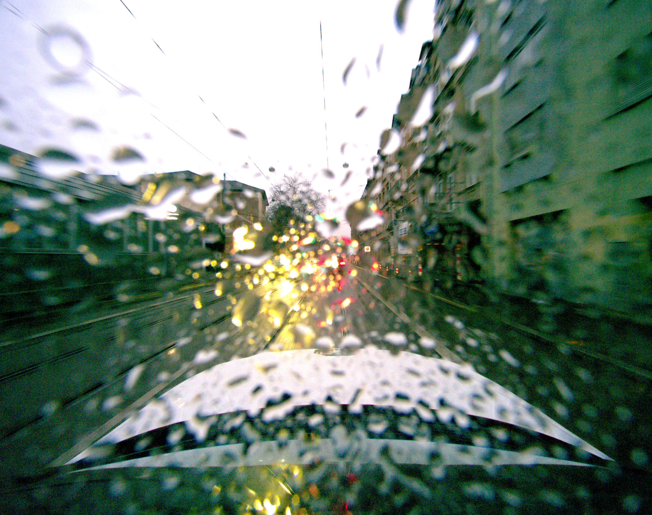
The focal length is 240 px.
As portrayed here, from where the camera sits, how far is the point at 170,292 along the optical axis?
11138 mm

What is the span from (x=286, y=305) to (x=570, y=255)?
8582mm

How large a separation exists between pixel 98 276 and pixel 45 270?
2570 mm

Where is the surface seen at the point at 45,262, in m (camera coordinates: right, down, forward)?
(-12.98, 0.31, 11.10)

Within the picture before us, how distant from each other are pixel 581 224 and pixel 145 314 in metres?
12.2

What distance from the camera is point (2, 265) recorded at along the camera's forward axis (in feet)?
31.6

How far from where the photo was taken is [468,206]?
12.5 m

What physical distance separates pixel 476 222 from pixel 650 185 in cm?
718

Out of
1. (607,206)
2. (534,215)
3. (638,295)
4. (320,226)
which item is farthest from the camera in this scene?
(320,226)

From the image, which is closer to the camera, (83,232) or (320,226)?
(83,232)

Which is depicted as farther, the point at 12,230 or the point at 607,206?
the point at 12,230

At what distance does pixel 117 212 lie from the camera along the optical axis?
14926 millimetres

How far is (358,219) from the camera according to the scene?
2705 inches

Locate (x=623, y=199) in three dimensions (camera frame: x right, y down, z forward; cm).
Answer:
(709, -134, 590)

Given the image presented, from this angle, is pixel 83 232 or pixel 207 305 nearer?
pixel 207 305

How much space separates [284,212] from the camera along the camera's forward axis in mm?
39390

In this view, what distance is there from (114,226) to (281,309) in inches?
553

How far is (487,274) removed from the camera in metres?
11.0

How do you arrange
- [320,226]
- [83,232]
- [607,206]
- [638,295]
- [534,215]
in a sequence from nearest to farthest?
1. [638,295]
2. [607,206]
3. [534,215]
4. [83,232]
5. [320,226]

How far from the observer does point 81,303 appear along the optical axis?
28.0 ft

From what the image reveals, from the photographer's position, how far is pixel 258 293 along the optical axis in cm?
1035

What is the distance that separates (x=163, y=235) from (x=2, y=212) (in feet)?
29.3

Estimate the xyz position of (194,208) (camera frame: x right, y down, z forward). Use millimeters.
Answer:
(-21554, -7482, 38645)
